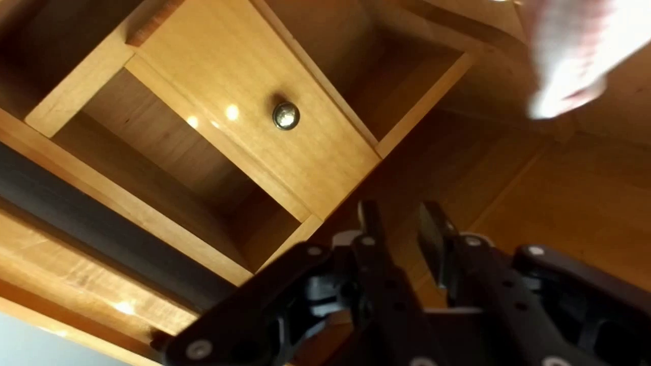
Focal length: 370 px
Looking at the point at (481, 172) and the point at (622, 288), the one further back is the point at (481, 172).
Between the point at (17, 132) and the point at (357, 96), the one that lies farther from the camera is the point at (357, 96).
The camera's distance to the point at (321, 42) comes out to 46.3 cm.
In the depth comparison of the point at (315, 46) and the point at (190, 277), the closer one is the point at (190, 277).
